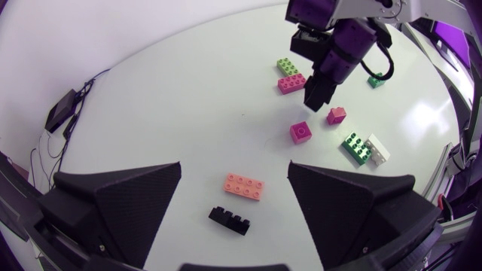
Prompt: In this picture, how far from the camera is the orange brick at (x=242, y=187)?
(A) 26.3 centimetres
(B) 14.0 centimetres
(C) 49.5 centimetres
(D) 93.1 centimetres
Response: A

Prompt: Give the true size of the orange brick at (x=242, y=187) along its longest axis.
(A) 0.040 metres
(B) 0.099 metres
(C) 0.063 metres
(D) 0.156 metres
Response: C

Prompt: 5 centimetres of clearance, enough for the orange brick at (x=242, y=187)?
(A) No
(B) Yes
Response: B

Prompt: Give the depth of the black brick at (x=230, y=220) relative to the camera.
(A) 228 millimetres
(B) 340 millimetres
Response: A

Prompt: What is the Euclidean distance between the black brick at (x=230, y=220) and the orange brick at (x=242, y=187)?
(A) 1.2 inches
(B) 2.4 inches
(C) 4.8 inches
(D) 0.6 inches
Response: B

